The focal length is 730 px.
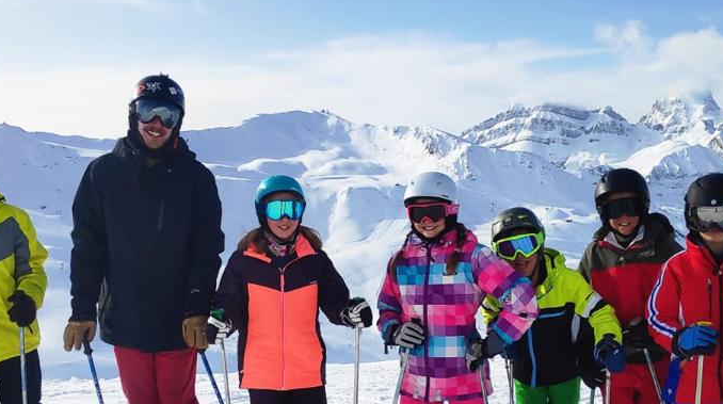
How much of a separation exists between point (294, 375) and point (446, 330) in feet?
2.93

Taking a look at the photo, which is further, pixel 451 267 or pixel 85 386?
pixel 85 386

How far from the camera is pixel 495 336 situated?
3888 mm

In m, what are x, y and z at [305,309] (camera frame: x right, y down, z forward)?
(-0.32, 0.62, 4.20)

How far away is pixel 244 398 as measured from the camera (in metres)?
8.07

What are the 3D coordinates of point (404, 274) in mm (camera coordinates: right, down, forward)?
(241, 409, 4134)

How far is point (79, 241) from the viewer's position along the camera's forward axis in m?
4.36

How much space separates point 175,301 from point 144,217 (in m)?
0.53

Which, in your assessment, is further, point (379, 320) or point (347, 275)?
point (347, 275)

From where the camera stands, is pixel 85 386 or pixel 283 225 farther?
pixel 85 386

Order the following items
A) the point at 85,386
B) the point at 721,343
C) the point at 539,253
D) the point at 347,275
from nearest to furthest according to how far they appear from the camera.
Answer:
the point at 721,343 < the point at 539,253 < the point at 85,386 < the point at 347,275

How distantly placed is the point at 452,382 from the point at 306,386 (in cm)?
83

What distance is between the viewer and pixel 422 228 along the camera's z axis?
4078mm

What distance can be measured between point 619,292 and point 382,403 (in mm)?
3943

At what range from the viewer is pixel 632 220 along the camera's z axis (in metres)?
4.37

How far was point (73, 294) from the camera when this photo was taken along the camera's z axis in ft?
14.5

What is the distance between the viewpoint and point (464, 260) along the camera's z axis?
407cm

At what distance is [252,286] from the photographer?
4.19 metres

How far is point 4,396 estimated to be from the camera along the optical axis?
442cm

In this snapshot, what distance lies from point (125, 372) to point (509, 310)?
2.31m

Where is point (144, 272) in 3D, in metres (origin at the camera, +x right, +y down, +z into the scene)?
(-1.29, 0.42, 4.30)

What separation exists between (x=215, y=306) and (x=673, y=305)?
2476mm

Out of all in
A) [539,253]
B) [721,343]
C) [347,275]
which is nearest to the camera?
[721,343]
